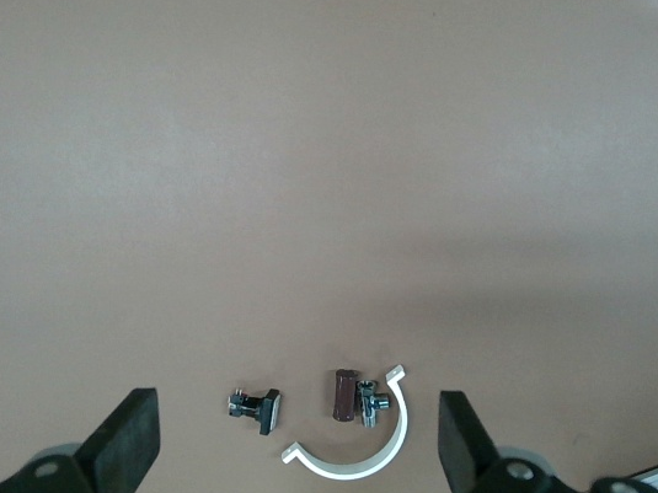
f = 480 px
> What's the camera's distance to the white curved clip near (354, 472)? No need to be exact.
I'd estimate 641 millimeters.
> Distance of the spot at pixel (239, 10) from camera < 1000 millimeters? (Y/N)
Y.
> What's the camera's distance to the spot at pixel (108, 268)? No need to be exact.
Estimated at 618 millimeters.
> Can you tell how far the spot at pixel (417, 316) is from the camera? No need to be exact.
The spot at pixel (417, 316) sits about 637 millimeters away.
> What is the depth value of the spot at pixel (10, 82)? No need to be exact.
587 millimeters from the camera.
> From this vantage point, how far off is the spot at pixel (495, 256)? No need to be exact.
I'd say 630 millimeters.
